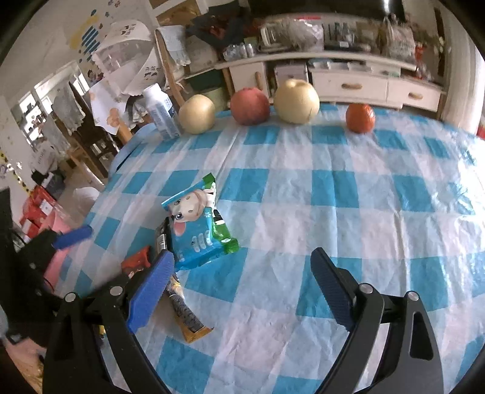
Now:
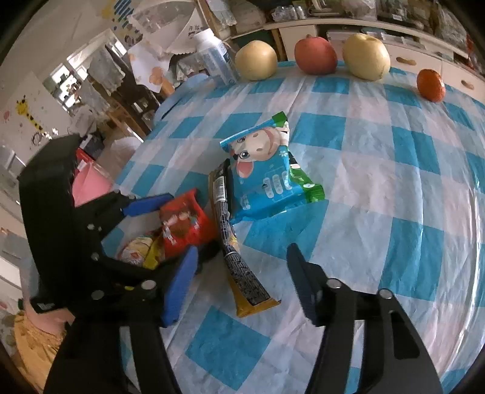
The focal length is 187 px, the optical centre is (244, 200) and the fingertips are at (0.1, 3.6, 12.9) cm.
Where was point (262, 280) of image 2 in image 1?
[199, 313]
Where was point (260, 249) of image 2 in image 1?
[197, 290]
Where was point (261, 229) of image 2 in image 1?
[197, 275]
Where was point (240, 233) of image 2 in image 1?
[181, 278]
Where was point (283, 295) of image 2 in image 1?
[218, 323]
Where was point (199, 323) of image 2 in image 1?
[161, 350]
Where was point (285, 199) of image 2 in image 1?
[209, 252]
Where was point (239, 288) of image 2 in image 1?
[182, 320]
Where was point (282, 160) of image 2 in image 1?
[206, 220]
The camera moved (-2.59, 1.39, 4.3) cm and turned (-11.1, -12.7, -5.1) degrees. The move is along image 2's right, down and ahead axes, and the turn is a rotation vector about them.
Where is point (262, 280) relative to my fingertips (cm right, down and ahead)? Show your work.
In image 1: (199, 313)
Lens distortion: too large to triangulate
Depth: about 12.8 cm
Right of the camera: about 1.4 cm
Down from the camera: about 5.8 cm
Offset = (right, down, depth) - fingertips = (1.4, 5.8, 12.8) - (0.1, 3.6, 12.9) = (1.3, 2.2, -0.1) cm
Between the fingers? no
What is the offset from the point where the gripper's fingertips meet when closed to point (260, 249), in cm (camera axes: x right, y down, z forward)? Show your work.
In image 1: (197, 290)
Lens distortion: too large to triangulate
Depth: about 14.2 cm
Right of the camera = (x - centre x) * depth / focal length = (260 - 244) * 14.2 / 187 = 1.2 cm
Down from the camera = (y - centre y) * depth / focal length = (249 - 200) * 14.2 / 187 = 3.7 cm
Offset = (right, down, depth) - fingertips = (1.2, 3.7, 14.2) - (0.1, 3.6, 12.9) = (1.1, 0.1, 1.3) cm
Between the fingers? maybe
